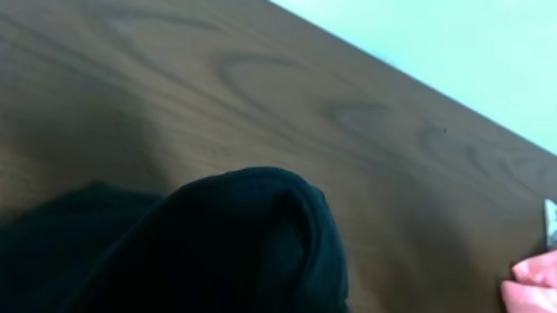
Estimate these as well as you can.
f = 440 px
**Question:** What distance is pixel (x=420, y=170) from the camera at? Give it in centimetres. Round it.
**Answer:** Approximately 44 centimetres

**Question:** What's the camera depth reading for pixel (x=396, y=8)? Give it in centimetres. Round it.
**Answer:** Approximately 43 centimetres

**Question:** What is the depth value of pixel (x=120, y=134)? Give it in centimetres. Round it.
**Answer:** Approximately 27 centimetres

**Question:** How far is pixel (x=308, y=158) from me, looking through this camera? Give it in centimetres. Round it.
**Answer:** Approximately 35 centimetres

**Question:** What's the 3D distance pixel (x=519, y=21) to pixel (x=396, y=8)? Give it in centimetres. Round it.
**Answer:** Approximately 13 centimetres

**Question:** Which sits further from the lens, pixel (x=18, y=302) or pixel (x=519, y=21)?
**Answer:** Pixel (x=519, y=21)

**Question:** If I'm looking through this camera, how far away is pixel (x=533, y=285)? Give it in centimetres. Round it.
**Answer:** Approximately 45 centimetres

